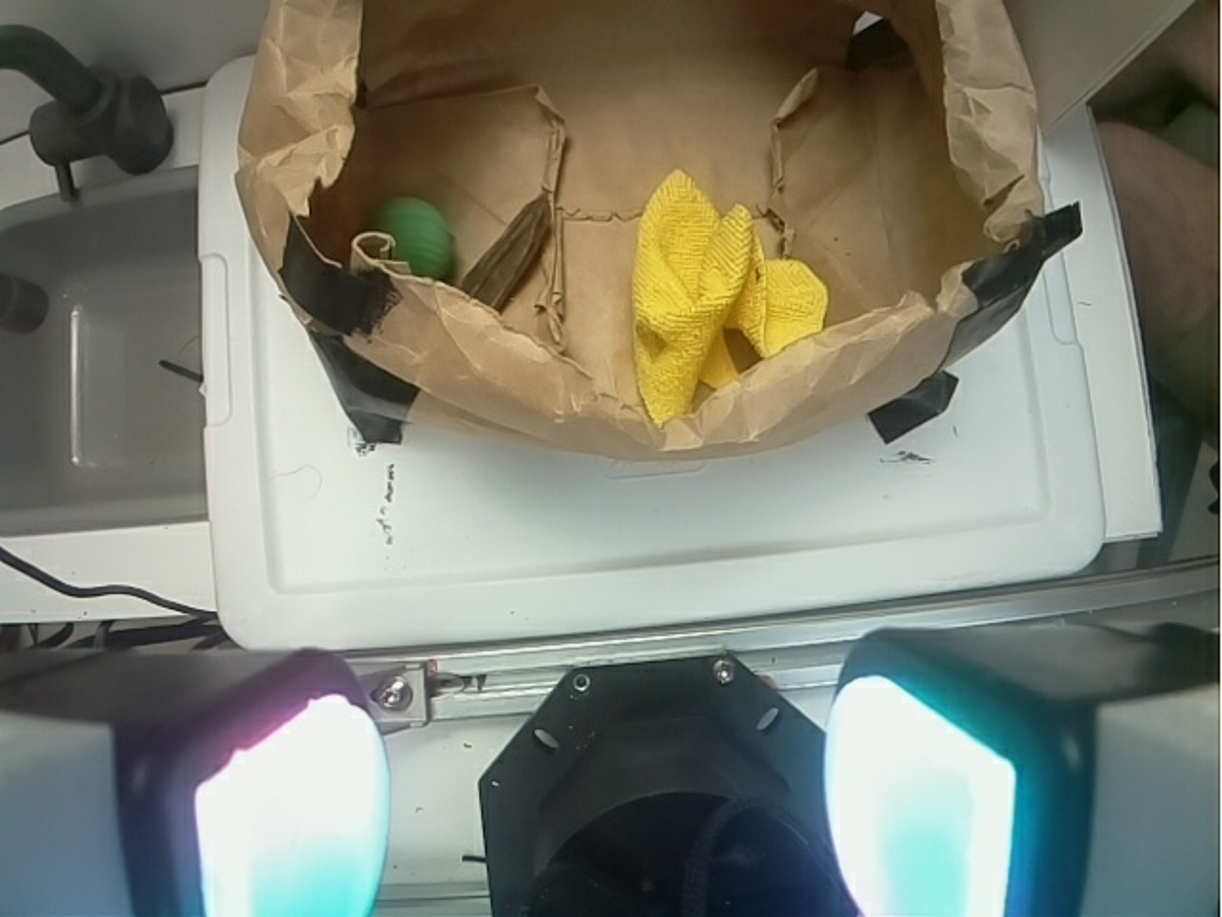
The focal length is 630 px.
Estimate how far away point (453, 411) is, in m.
0.188
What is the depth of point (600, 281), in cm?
28.8
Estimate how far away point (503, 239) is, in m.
0.282
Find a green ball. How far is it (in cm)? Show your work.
Location: (417, 228)
Edge pixels: (393, 199), (446, 276)
Size in pixels = √((446 - 393)² + (276 - 199)²) = 93 px
True size ≈ 3.8 cm
Distance from the camera = focal length · true size / size in pixels = 630 · 3.8 / 93 = 25.7 cm
